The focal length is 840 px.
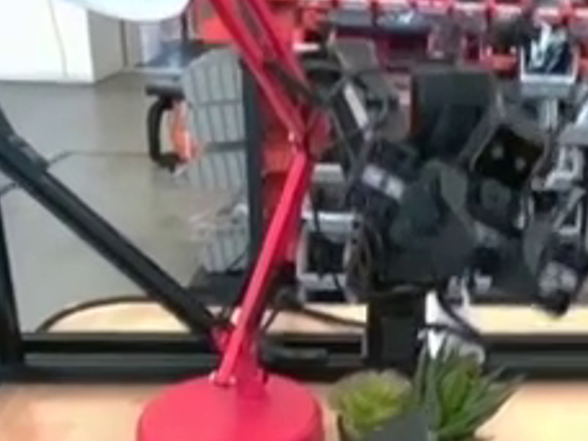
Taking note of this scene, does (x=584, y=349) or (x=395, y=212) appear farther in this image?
(x=584, y=349)

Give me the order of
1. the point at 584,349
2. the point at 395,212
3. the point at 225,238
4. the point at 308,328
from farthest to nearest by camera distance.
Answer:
the point at 225,238
the point at 308,328
the point at 584,349
the point at 395,212

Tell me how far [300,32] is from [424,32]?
40.1 centimetres

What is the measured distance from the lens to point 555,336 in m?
0.805

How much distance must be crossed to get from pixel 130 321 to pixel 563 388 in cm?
44.3

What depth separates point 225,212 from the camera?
3.037m

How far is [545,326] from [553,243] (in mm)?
338

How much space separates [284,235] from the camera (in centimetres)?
70.1

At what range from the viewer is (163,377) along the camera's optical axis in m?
0.786

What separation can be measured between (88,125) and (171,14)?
521.0cm

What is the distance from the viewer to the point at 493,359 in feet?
2.540

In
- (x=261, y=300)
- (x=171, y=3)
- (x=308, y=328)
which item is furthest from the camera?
(x=308, y=328)

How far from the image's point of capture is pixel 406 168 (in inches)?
22.14

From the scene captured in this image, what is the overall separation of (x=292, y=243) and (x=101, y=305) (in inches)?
12.43

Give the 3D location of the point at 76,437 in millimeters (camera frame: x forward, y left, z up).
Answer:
(705, 173, -176)

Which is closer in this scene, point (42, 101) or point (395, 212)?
point (395, 212)

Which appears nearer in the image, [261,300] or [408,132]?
[408,132]

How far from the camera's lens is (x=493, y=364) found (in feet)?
2.490

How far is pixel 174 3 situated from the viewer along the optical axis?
483 millimetres

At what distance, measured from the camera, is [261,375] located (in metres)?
0.697

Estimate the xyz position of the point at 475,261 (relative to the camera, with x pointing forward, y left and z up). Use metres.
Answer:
(0.543, -0.120, -0.027)

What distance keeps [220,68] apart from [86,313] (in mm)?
2010

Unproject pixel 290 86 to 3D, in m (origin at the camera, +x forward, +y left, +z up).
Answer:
(0.685, 0.000, 0.104)
